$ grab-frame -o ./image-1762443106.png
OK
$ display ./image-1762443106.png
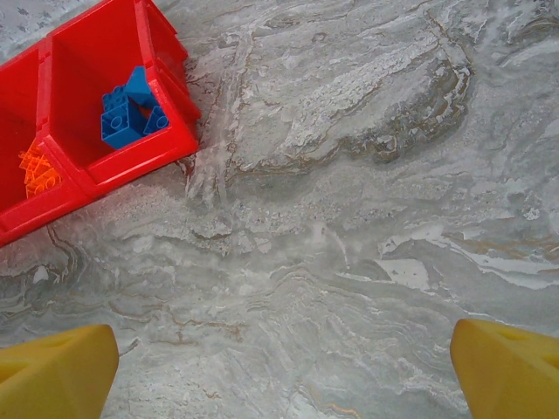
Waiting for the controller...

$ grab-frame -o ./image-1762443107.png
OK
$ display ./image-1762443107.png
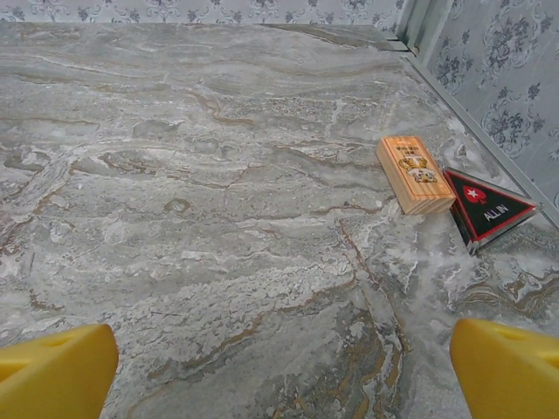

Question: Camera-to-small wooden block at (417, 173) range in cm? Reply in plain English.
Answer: In this image, the depth of the small wooden block at (417, 173) is roughly 21.8 cm.

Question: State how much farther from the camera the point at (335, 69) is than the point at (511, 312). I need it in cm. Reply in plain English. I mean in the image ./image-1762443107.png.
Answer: The point at (335, 69) is farther from the camera than the point at (511, 312) by 15.5 cm.

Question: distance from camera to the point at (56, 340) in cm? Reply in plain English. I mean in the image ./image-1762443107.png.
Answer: Measured from the camera, the point at (56, 340) is 8.0 cm away.

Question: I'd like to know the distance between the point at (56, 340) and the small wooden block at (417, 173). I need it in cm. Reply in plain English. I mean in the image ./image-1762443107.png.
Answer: The direct distance between the point at (56, 340) and the small wooden block at (417, 173) works out to 20.4 cm.

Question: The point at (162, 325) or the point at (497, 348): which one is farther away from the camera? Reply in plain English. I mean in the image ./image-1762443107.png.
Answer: Of the point at (162, 325) and the point at (497, 348), the one farther from the camera is the point at (162, 325).

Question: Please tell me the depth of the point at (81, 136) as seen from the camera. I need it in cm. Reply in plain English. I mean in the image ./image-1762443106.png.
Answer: The z-distance from the camera to the point at (81, 136) is 33.1 cm.

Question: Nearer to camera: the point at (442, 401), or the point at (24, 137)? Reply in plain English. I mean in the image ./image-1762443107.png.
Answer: Comparing the point at (442, 401) and the point at (24, 137), the smaller distance from the camera belongs to the point at (442, 401).

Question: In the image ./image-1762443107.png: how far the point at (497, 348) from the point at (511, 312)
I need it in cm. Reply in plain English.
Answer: The straight-line distance between the point at (497, 348) and the point at (511, 312) is 12.4 cm.

